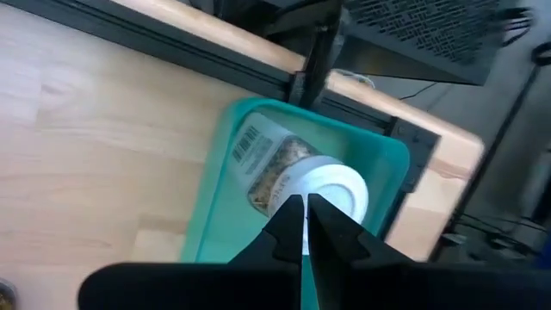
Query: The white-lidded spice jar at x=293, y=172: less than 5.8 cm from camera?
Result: no
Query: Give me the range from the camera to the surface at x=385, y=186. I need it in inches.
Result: It's 8.3 in away.
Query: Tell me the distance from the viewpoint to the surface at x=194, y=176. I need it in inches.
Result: Looks like 8.2 in.
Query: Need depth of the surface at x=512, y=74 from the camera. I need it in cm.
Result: 155.4 cm from the camera.
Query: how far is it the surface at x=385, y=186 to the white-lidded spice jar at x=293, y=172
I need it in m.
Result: Just about 0.116 m.
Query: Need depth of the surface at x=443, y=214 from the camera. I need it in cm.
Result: The surface at x=443, y=214 sits about 34.5 cm away.
